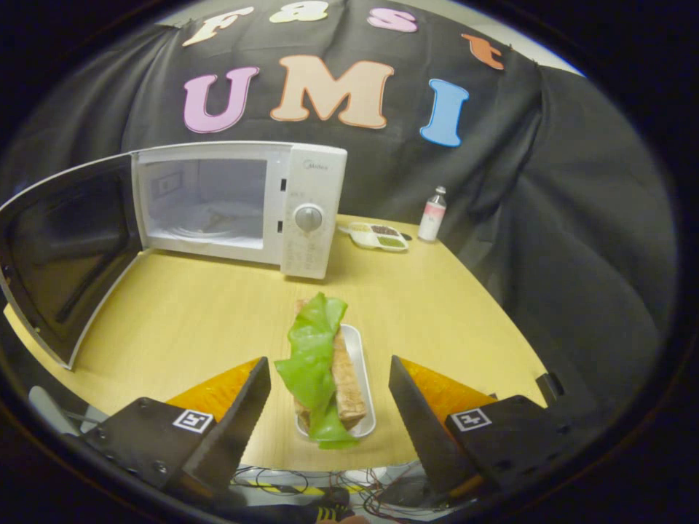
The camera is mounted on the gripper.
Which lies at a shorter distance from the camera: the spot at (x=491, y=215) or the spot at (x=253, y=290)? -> The spot at (x=253, y=290), by the look of it.
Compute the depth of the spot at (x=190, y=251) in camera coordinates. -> Somewhere near 384 mm.
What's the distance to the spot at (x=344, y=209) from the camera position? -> Approximately 774 mm.
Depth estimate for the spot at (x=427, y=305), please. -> I'd say 413 mm.
